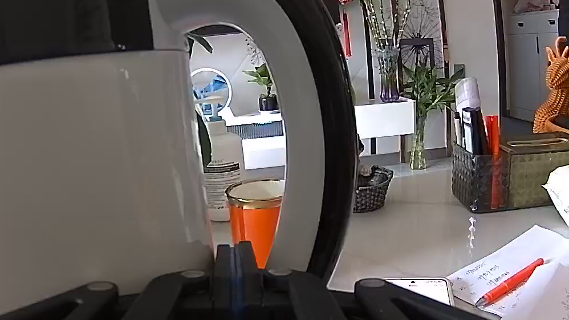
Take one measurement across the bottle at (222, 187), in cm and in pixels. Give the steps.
Actual size ≈ 14.2 cm
Edges: (220, 221), (227, 128)
Apparent size = √((227 − 220)² + (221 − 128)²) = 93 px
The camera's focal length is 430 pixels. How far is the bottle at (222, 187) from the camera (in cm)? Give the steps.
Depth = focal length × actual size / apparent size = 430 × 14.2 / 93 = 65.7 cm
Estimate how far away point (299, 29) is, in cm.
11.4
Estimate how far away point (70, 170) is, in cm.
9.7
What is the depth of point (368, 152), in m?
2.407
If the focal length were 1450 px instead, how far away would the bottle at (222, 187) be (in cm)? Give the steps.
Depth = focal length × actual size / apparent size = 1450 × 14.2 / 93 = 221.4 cm
